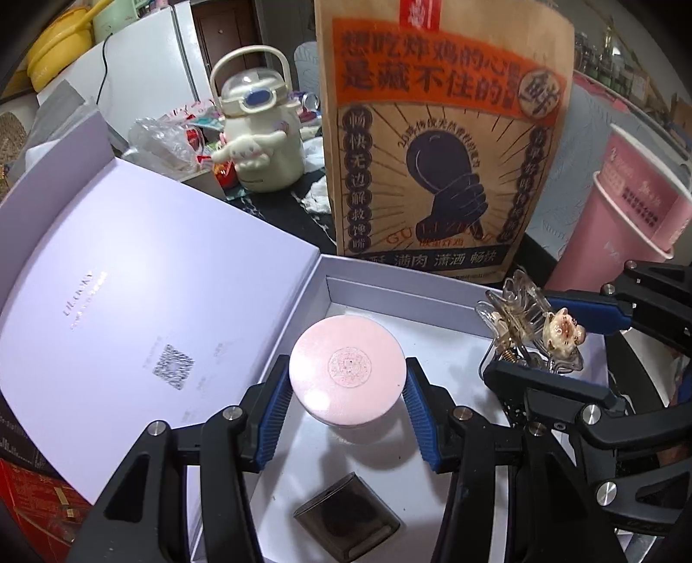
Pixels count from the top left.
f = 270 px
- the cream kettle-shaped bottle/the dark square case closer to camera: dark square case
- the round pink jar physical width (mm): 48
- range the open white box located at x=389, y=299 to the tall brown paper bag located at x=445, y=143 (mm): 113
